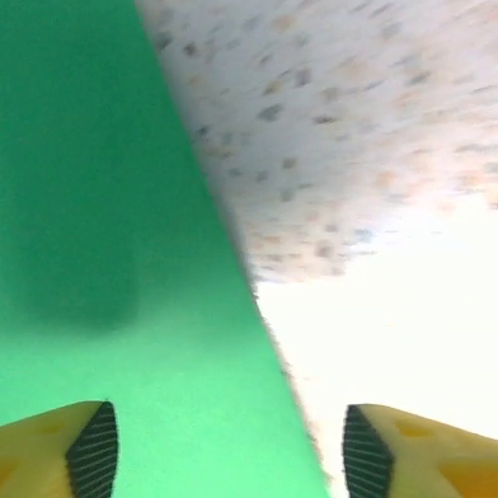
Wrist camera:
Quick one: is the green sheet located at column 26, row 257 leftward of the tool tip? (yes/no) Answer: yes
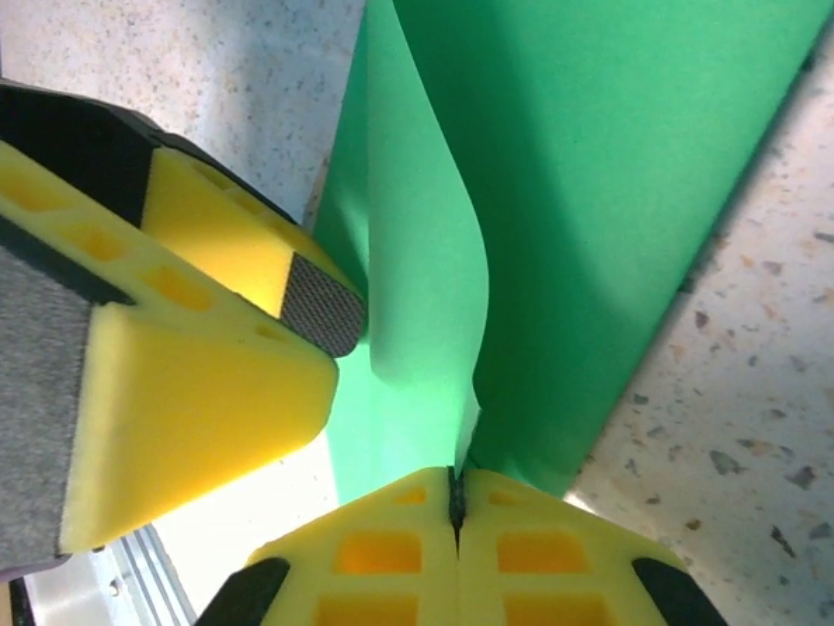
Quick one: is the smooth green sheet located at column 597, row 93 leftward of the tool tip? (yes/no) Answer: no
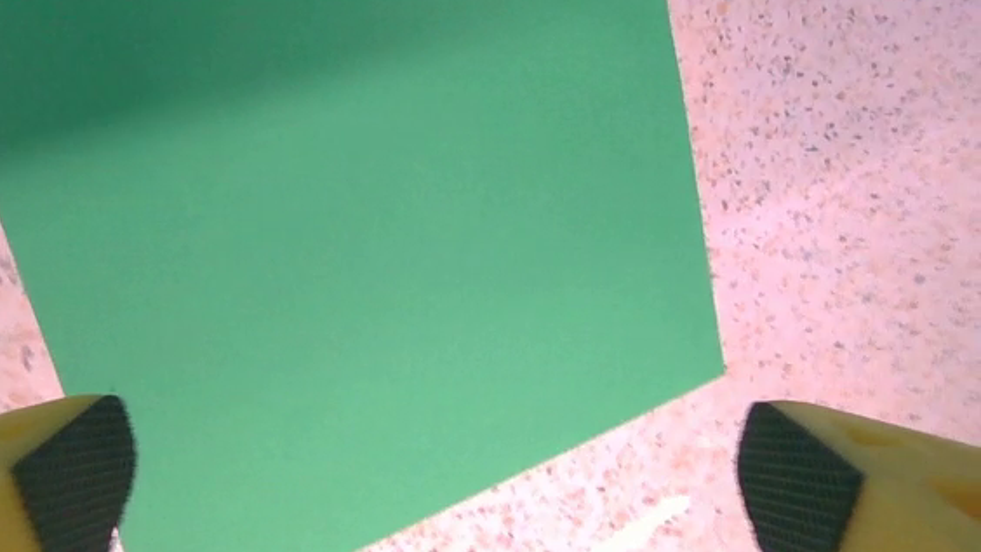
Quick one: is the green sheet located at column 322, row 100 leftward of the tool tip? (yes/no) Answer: yes
